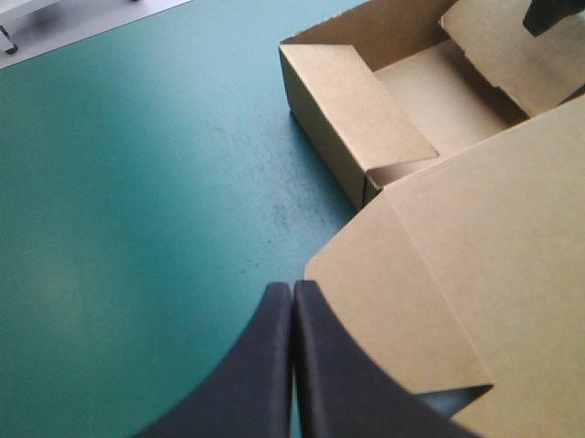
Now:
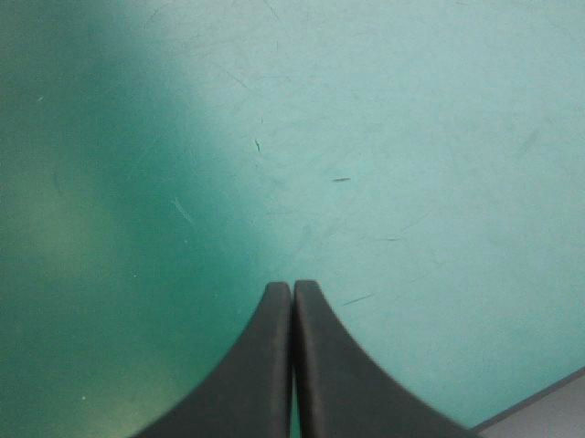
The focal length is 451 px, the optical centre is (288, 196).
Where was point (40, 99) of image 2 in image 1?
[154, 362]
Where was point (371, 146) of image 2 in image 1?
hidden
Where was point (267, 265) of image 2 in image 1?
out of view
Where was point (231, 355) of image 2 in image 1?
on the gripper
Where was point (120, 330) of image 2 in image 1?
out of view
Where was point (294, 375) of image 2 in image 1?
on the gripper
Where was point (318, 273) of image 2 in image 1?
out of view
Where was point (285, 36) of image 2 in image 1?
hidden
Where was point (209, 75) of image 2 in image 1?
hidden
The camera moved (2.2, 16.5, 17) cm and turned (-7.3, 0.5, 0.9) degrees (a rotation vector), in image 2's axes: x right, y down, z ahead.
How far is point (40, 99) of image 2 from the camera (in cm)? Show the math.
In image 1: (154, 362)
Lens distortion: small
Without the rotation = (154, 362) rotated by (7.3, -0.5, -0.9) degrees = (157, 302)
Disparity in y = 302 - 99 = 203 px
Pixels from centre = 302 - 196 = 106 px
Depth = (focal length * move down - pixels from centre * move ahead) / disparity = (451 * 16.5 - 106 * 17) / 203 = (7441.5 - 1802) / 203 = 5639.5 / 203 = 27.8 cm
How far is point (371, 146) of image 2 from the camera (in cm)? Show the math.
In image 1: hidden, so can't triangulate
Estimated depth ~ 24.5 cm
